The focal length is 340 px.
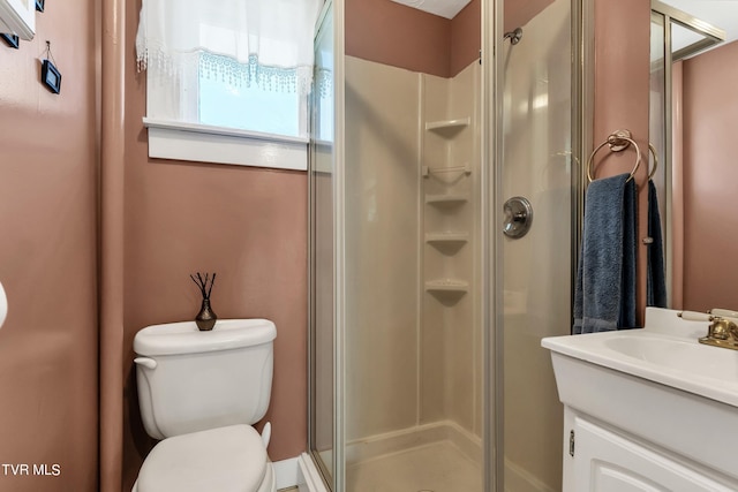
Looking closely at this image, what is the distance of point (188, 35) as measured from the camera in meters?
1.38

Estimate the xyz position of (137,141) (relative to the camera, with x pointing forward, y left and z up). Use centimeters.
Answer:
(138, 94, 43)

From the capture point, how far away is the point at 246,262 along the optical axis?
155 centimetres

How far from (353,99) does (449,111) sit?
2.03 feet

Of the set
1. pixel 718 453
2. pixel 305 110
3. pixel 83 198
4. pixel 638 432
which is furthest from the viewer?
pixel 305 110

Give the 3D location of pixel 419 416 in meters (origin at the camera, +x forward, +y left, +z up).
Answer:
(1.90, -0.28, -0.95)

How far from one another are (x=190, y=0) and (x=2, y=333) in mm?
1367

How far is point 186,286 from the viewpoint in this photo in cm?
146

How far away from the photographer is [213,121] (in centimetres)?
149

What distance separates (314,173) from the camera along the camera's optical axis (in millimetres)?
1602

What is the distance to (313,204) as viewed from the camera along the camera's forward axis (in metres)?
1.62

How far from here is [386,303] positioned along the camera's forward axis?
1.84 m

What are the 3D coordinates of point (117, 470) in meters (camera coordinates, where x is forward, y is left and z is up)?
(1.18, 0.88, -0.78)

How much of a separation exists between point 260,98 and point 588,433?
66.4 inches

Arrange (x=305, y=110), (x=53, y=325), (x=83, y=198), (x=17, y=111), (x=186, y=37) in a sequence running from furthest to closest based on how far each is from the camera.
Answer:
1. (x=305, y=110)
2. (x=186, y=37)
3. (x=83, y=198)
4. (x=53, y=325)
5. (x=17, y=111)

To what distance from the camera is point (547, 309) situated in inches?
42.6

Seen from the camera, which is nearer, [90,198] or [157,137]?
[90,198]

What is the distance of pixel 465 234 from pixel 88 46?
172 centimetres

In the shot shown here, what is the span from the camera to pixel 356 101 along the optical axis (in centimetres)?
165

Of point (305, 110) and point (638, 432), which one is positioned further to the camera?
point (305, 110)

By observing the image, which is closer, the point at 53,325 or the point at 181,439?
the point at 53,325

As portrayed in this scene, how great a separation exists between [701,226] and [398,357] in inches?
54.9

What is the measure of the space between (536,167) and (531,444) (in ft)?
2.76
